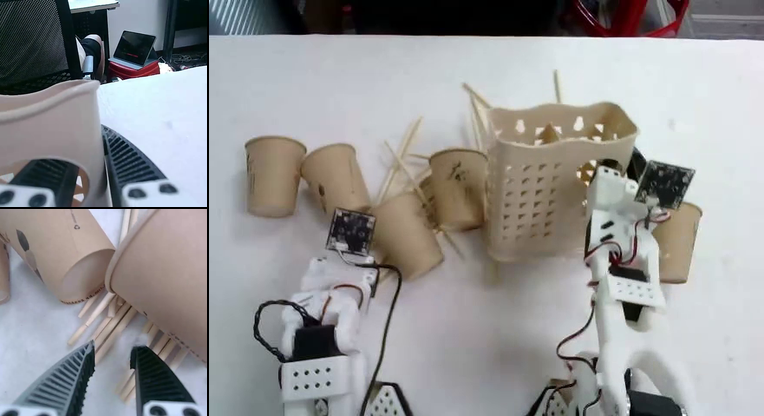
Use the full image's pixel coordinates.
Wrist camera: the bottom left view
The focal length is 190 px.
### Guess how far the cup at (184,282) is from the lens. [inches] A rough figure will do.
3

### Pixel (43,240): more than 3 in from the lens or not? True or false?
True.

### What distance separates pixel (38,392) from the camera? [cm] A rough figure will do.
9

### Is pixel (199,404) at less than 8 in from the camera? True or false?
True.

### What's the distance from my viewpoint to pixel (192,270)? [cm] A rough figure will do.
8

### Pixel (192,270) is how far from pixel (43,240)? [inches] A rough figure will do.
3

